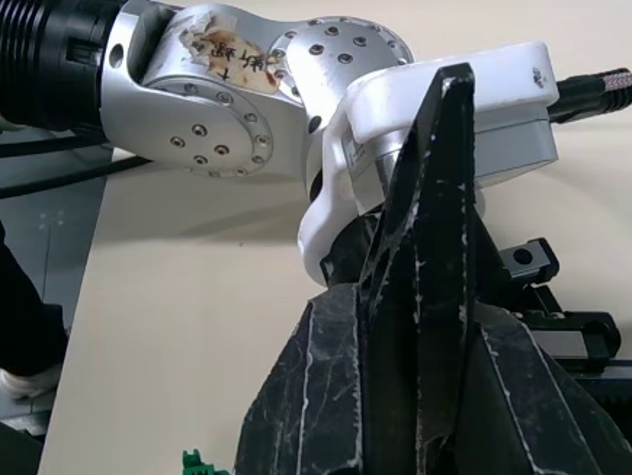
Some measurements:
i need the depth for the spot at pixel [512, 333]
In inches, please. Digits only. 2.9
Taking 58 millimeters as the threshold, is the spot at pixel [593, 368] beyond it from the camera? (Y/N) Y.
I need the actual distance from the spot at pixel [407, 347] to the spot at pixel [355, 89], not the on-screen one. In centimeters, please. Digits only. 7.4
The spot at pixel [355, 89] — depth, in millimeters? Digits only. 132
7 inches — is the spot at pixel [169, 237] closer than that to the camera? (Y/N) N.
